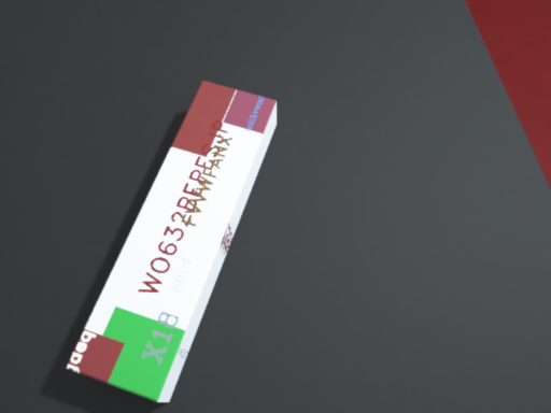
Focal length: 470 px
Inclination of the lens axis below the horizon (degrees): 67
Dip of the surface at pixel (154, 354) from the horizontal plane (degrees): 0
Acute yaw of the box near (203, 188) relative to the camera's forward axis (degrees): 19
